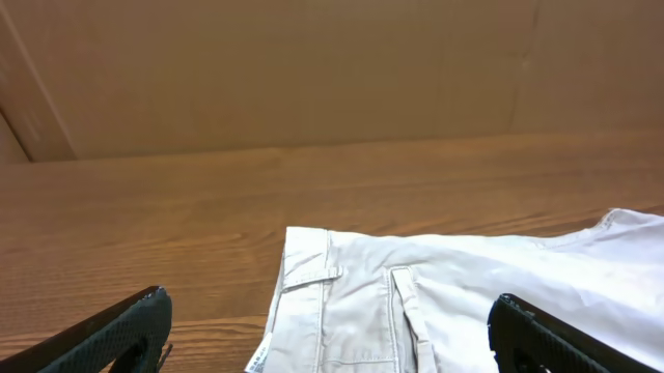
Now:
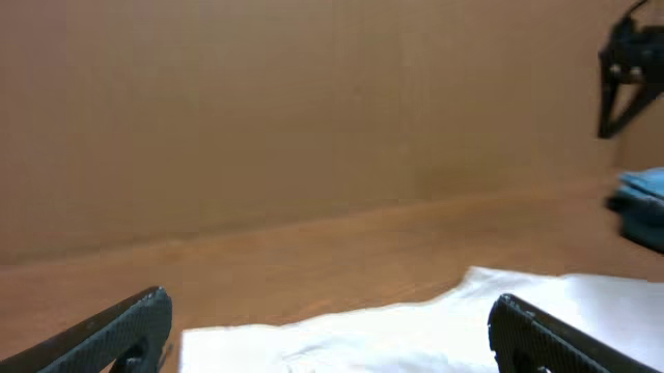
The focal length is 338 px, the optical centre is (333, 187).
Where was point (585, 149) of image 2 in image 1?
out of view
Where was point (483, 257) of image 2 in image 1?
[626, 200]
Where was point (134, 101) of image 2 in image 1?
out of view
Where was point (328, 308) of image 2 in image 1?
[429, 228]
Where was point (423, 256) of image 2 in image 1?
[544, 190]
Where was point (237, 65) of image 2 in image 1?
out of view
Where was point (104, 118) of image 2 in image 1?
[213, 16]
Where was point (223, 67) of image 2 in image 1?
out of view
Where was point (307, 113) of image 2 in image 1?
[422, 14]
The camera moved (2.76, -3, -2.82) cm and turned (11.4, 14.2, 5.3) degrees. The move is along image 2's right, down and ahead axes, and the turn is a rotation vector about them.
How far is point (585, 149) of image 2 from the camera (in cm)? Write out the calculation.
Same point in image 1: out of view, so can't triangulate
Depth by eye ≈ 84.7 cm
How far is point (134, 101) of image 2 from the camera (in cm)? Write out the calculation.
Same point in image 1: out of view, so can't triangulate
Depth by eye ≈ 51.8 cm
